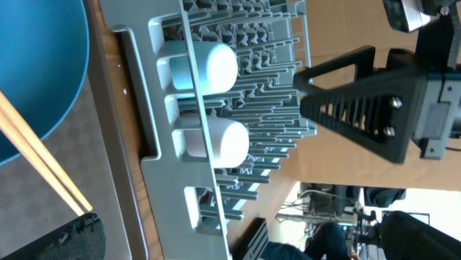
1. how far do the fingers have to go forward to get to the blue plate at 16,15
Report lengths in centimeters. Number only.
17.7
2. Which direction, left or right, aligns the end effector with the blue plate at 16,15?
left
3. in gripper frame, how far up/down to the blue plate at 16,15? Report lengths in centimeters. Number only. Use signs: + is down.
-4.6
